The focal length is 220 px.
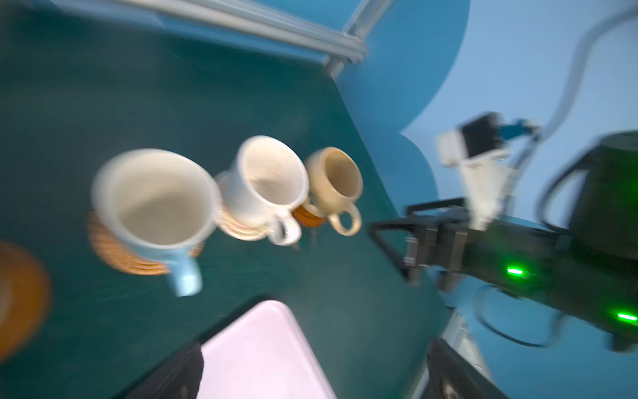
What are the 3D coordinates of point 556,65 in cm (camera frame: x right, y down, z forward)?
(40.0, -24.1, 37.1)

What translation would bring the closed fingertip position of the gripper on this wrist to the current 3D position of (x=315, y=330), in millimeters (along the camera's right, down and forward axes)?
(2, 108, 250)

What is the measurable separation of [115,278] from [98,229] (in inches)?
2.02

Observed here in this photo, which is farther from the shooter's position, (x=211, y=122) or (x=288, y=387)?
(x=211, y=122)

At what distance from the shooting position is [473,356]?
570 mm

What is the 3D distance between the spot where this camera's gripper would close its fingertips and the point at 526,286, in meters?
0.192

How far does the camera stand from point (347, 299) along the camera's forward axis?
399 millimetres

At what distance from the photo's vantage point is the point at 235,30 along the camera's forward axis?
14.79 inches

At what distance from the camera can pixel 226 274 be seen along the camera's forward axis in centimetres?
29.6

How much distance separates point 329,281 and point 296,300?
0.072 m

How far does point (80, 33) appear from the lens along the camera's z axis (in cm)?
28.3

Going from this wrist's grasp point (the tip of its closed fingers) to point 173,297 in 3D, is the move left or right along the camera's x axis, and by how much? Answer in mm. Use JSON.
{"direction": "left", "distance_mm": 161}

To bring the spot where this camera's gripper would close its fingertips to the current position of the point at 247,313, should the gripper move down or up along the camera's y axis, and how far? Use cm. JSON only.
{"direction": "down", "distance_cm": 6.2}

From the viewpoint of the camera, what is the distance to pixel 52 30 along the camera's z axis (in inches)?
10.50

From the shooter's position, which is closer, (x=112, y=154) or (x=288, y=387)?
(x=112, y=154)

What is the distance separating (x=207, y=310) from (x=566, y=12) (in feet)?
2.188

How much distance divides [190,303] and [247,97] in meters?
0.333

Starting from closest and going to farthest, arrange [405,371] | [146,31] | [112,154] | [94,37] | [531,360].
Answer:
[112,154] → [94,37] → [146,31] → [405,371] → [531,360]

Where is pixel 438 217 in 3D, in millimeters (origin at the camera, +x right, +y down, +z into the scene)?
(129, -2, 231)

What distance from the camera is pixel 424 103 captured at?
50.6cm

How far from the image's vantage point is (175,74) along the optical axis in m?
0.339

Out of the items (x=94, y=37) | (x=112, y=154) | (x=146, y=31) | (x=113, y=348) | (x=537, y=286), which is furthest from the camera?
(x=146, y=31)

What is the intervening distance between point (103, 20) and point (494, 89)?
643 millimetres

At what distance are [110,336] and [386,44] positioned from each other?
688mm

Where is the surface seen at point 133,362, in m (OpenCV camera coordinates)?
(-0.180, 0.131, 0.220)

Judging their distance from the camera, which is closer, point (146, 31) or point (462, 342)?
point (146, 31)

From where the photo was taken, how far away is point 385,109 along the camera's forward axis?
0.562 meters
